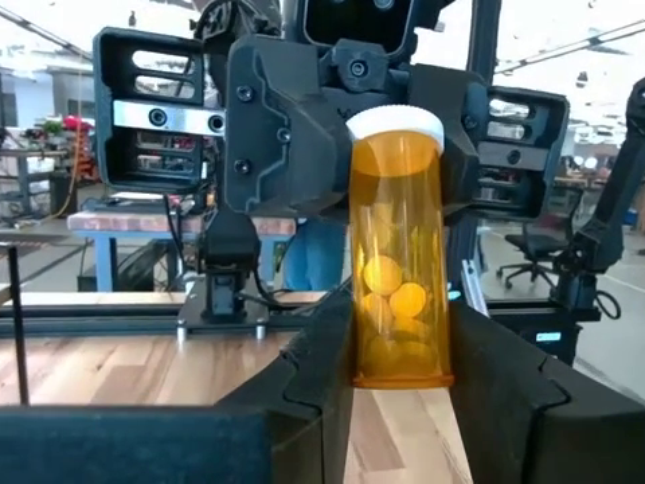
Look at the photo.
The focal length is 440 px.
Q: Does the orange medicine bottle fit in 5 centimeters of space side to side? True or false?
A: True.
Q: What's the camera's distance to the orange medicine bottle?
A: About 9.8 centimeters.
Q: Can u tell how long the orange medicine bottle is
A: About 6.6 centimeters.
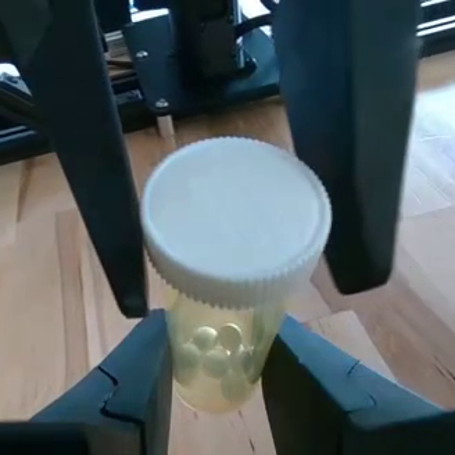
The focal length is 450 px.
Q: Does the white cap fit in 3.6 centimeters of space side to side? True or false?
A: True.
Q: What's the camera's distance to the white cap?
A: About 6.1 centimeters.
